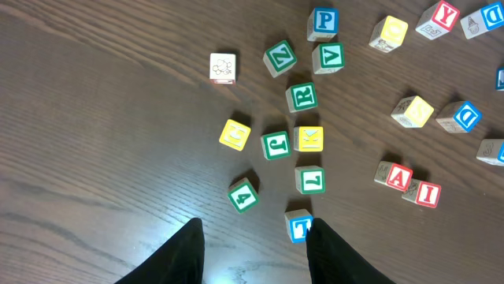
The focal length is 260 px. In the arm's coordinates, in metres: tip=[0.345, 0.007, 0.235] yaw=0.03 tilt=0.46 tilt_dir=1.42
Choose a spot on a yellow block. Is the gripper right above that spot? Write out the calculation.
Yellow block: pixel (233, 136)
Where the gripper would land: (236, 167)
Offset right in the picture ≈ -0.004 m
Offset up in the picture ≈ 0.040 m
Picture right, in the arm's axes = (cos(yaw), sin(yaw)) = (cos(0.03), sin(0.03)) = (1.000, 0.030)
Picture up, in the arm's axes = (-sin(yaw), cos(yaw)) = (-0.030, 1.000)
Move = offset right · picture right + offset up · picture up = -0.004 · (1.000, 0.030) + 0.040 · (-0.030, 1.000) = (-0.005, 0.040) m
Target = tip + move = (0.345, 0.007) + (-0.005, 0.040) = (0.340, 0.047) m
Distance to move = √((-0.005)² + 0.040²) = 0.040 m
Lined up (within 0.02 m)? 0.040 ≥ 0.02, so no
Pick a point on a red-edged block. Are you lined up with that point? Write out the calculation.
Red-edged block: pixel (399, 176)
Where the gripper would land: (236, 167)
Offset right in the picture ≈ 0.206 m
Offset up in the picture ≈ -0.008 m
Picture right, in the arm's axes = (cos(yaw), sin(yaw)) = (cos(0.03), sin(0.03)) = (1.000, 0.030)
Picture up, in the arm's axes = (-sin(yaw), cos(yaw)) = (-0.030, 1.000)
Move = offset right · picture right + offset up · picture up = 0.206 · (1.000, 0.030) + (-0.008) · (-0.030, 1.000) = (0.206, -0.002) m
Target = tip + move = (0.345, 0.007) + (0.206, -0.002) = (0.551, 0.005) m
Distance to move = √(0.206² + (-0.002)²) = 0.206 m
Lined up (within 0.02 m)? 0.206 ≥ 0.02, so no
